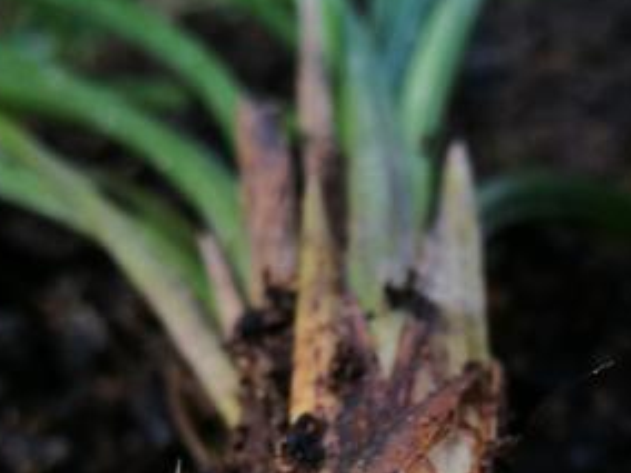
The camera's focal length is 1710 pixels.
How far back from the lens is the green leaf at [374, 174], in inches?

about 9.6 in

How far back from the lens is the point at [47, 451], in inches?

about 10.4 in

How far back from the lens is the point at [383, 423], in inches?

about 8.1 in

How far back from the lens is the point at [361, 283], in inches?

about 9.0 in

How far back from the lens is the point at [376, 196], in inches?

about 9.4 in

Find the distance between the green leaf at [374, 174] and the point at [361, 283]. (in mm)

about 23 mm

